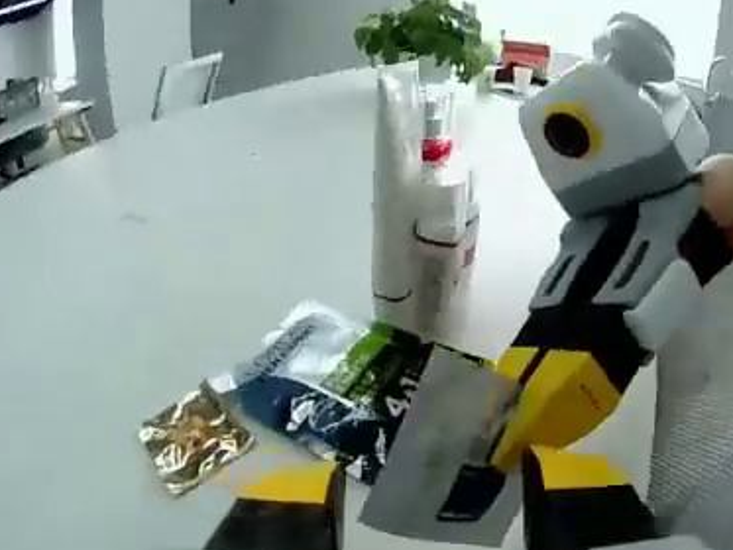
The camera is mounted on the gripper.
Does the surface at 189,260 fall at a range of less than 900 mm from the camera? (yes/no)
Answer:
Yes.
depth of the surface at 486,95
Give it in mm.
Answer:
1172 mm.
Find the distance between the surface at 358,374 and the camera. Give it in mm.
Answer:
270 mm.
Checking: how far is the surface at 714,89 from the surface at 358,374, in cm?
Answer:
260.3 cm.
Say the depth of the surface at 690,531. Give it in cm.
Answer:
14.3 cm.
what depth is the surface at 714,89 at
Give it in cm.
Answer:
156.0 cm.
